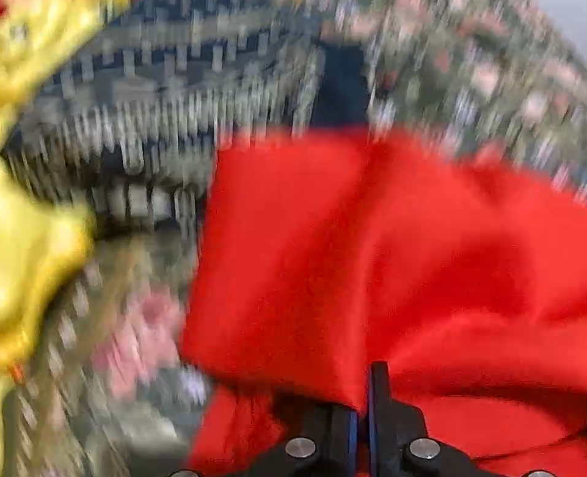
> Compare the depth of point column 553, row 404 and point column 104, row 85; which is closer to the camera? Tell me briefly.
Point column 553, row 404 is closer to the camera.
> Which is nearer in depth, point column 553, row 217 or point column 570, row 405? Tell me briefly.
Point column 570, row 405 is closer.
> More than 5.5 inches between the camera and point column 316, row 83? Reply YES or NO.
YES.
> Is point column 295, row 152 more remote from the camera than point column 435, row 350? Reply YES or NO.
YES.
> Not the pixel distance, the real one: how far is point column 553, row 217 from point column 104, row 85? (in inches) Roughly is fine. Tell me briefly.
They're about 11 inches apart.
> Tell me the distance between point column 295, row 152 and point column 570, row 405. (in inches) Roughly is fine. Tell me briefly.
I get 7 inches.
